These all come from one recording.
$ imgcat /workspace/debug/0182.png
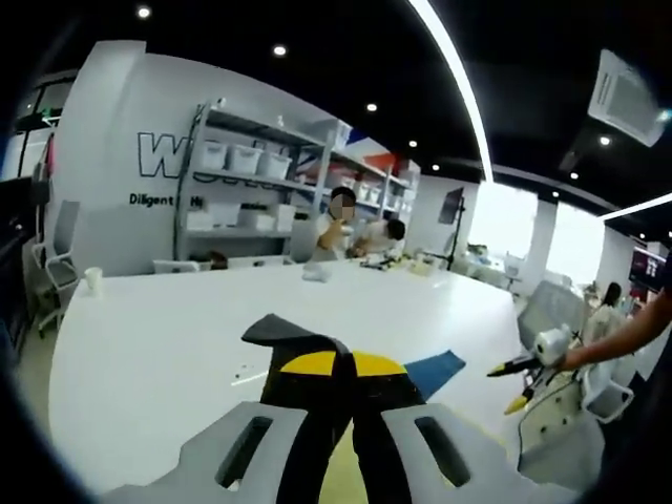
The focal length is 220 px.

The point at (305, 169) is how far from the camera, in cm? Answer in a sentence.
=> The picture puts the point at (305, 169) at a depth of 304 cm.
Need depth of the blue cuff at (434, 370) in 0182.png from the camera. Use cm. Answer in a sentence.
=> The blue cuff at (434, 370) in 0182.png sits 50 cm from the camera.
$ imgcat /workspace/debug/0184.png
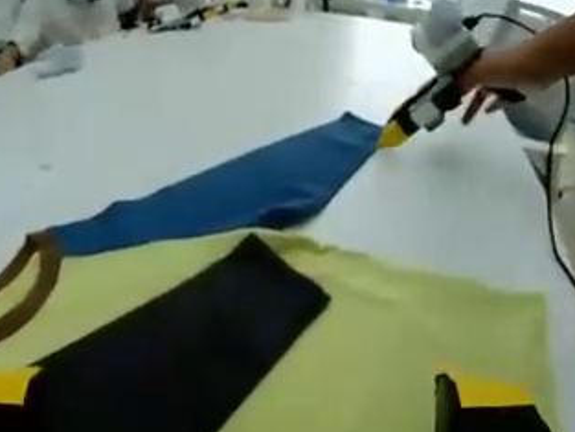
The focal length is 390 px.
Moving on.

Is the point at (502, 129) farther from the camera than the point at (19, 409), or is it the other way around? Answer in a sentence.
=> Of the point at (502, 129) and the point at (19, 409), the more remote from the camera is the point at (502, 129).
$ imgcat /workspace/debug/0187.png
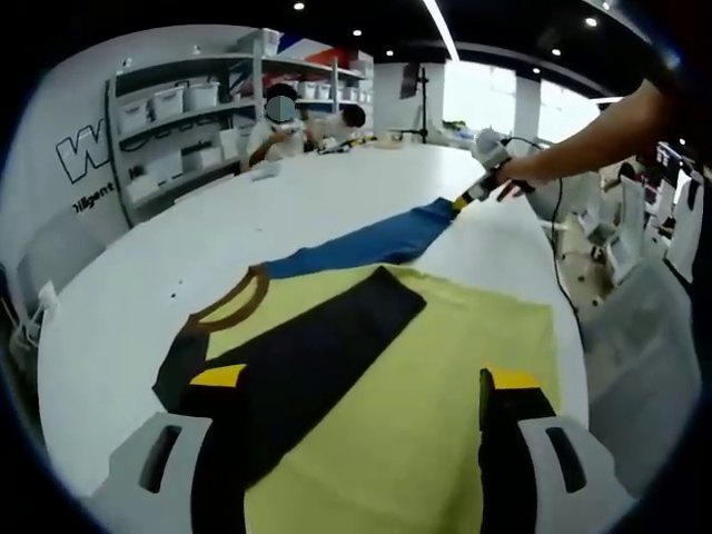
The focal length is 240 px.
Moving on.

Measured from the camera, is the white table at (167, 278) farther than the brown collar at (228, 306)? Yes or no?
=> yes
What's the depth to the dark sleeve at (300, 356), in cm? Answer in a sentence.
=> Relative to the camera, the dark sleeve at (300, 356) sits at a depth of 22 cm.
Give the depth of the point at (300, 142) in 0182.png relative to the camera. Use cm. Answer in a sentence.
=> The z-distance from the camera to the point at (300, 142) in 0182.png is 249 cm.
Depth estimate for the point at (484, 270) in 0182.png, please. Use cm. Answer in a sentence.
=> The point at (484, 270) in 0182.png lies at roughly 290 cm from the camera.
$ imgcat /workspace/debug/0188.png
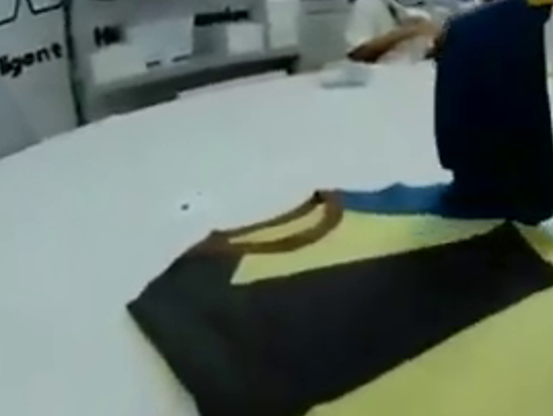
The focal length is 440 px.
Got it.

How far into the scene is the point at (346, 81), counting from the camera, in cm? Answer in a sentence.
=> Relative to the camera, the point at (346, 81) sits at a depth of 104 cm.
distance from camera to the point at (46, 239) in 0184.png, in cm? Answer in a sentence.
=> The z-distance from the camera to the point at (46, 239) in 0184.png is 29 cm.
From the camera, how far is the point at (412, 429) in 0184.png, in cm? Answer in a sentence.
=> The picture puts the point at (412, 429) in 0184.png at a depth of 20 cm.
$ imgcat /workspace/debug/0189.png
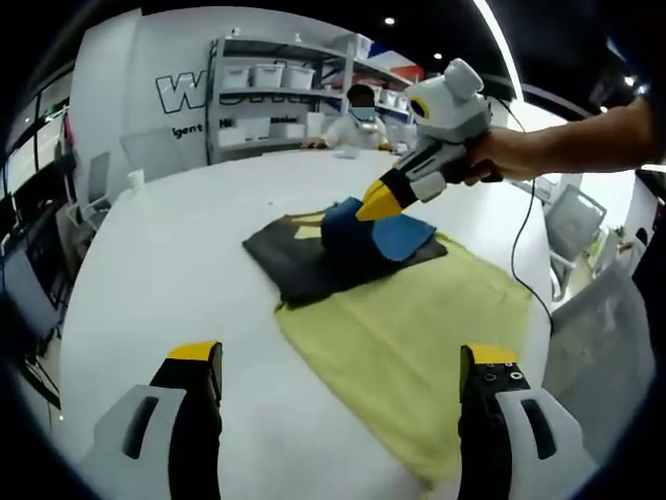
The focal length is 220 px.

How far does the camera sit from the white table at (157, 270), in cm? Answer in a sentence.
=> The camera sees the white table at (157, 270) at a depth of 25 cm.
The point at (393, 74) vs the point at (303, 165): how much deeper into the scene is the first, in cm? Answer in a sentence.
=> Along the viewing axis, the point at (393, 74) lies beyond the point at (303, 165) by 159 cm.
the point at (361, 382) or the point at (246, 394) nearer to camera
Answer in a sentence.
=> Of the point at (361, 382) and the point at (246, 394), the camera is closer to the point at (246, 394).
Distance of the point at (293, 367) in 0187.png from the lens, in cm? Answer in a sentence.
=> The distance from the camera to the point at (293, 367) in 0187.png is 21 cm.
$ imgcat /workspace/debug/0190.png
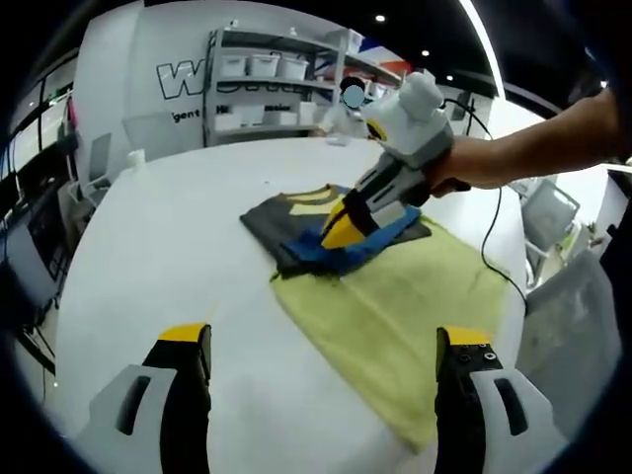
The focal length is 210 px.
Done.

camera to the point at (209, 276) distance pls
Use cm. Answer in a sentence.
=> The distance between the lens and the point at (209, 276) is 23 cm.
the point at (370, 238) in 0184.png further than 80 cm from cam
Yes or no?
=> no
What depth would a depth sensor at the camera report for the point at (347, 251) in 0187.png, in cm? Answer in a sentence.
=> The distance between the lens and the point at (347, 251) in 0187.png is 38 cm.
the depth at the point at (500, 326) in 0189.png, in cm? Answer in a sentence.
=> The range from the camera to the point at (500, 326) in 0189.png is 22 cm.
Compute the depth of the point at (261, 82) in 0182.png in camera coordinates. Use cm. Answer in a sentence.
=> The picture puts the point at (261, 82) in 0182.png at a depth of 213 cm.
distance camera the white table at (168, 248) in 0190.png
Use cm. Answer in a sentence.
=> The white table at (168, 248) in 0190.png lies at roughly 25 cm from the camera.
